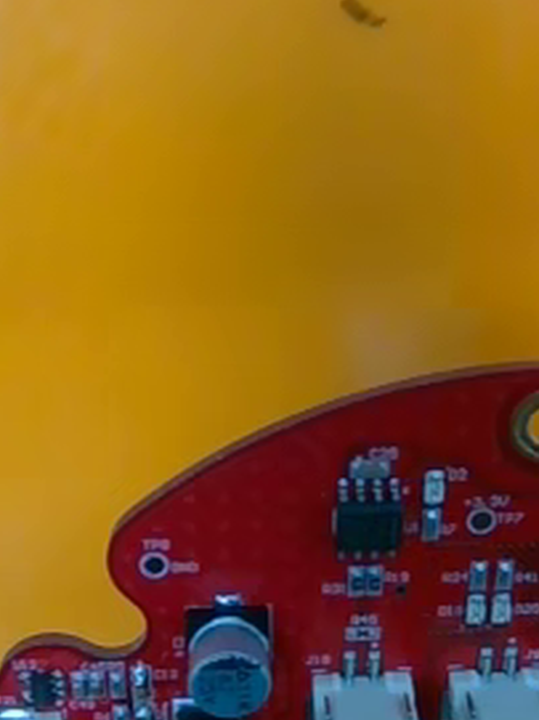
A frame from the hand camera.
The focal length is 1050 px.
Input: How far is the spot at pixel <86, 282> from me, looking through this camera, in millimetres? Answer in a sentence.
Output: The spot at pixel <86, 282> sits 184 mm from the camera.
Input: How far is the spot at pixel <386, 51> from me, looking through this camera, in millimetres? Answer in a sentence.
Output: The spot at pixel <386, 51> sits 182 mm from the camera.
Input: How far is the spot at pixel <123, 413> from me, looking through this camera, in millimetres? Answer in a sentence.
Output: The spot at pixel <123, 413> sits 193 mm from the camera.
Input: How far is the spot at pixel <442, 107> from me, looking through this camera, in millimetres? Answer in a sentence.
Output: The spot at pixel <442, 107> sits 187 mm from the camera.
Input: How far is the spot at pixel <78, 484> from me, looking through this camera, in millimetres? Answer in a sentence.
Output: The spot at pixel <78, 484> sits 196 mm from the camera.
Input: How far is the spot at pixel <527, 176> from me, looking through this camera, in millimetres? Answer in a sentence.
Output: The spot at pixel <527, 176> sits 194 mm from the camera.
